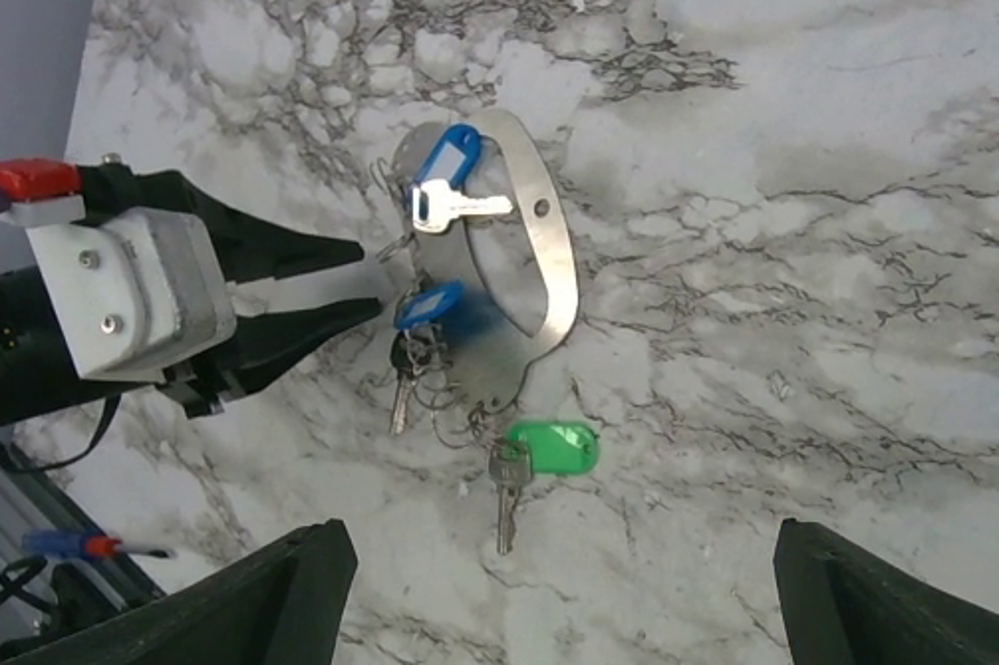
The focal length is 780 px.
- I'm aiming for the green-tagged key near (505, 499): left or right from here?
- I'm going with left.
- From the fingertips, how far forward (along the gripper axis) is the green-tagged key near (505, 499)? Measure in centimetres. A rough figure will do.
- 13cm ahead.
